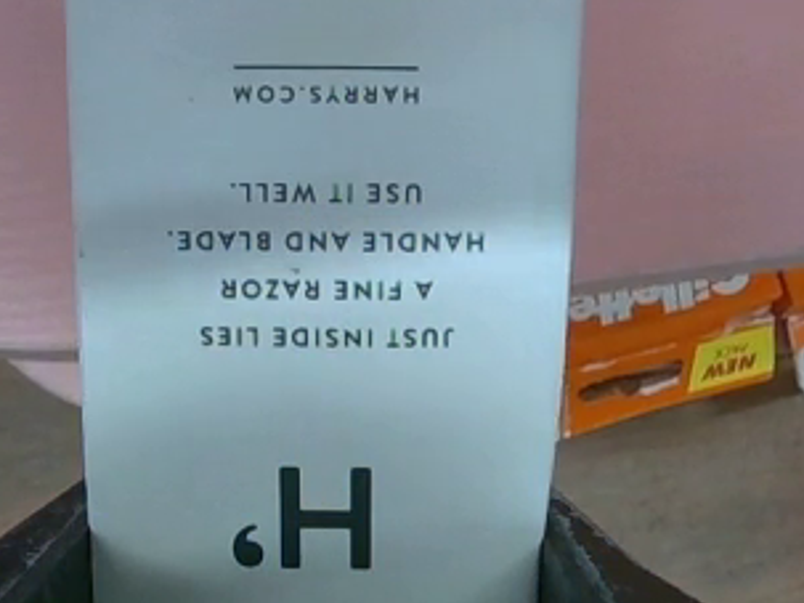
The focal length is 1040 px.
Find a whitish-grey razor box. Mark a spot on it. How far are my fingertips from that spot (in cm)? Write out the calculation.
Where the fingertips would meet: pixel (323, 501), depth ≈ 14.8 cm
Whitish-grey razor box: pixel (325, 216), depth ≈ 11.2 cm
Forward = object depth − fingertip depth = 11.2 − 14.8 = -3.6 cm
Right of the fingertips ≈ 0.2 cm
Down from the fingertips ≈ -3.7 cm
Straight-line distance = √(forward² + right² + down²) = √((-3.6)² + 0.2² + (-3.7)²) = 5.2 cm
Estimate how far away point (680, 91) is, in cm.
18.0
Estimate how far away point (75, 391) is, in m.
0.335
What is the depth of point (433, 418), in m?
0.116
